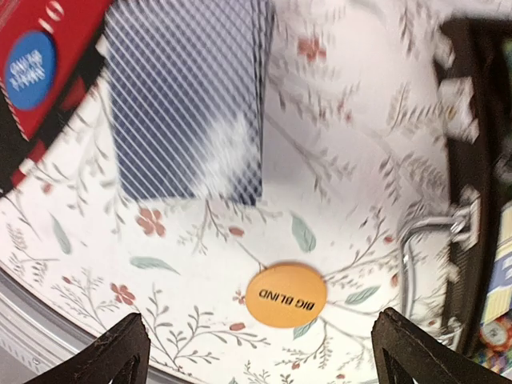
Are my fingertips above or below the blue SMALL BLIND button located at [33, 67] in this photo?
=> Below.
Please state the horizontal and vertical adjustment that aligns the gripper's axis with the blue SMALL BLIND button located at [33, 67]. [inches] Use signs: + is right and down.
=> -5.2, -4.1
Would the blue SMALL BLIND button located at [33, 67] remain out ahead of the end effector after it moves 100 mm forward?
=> No.
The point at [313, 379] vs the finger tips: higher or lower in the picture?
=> Lower.
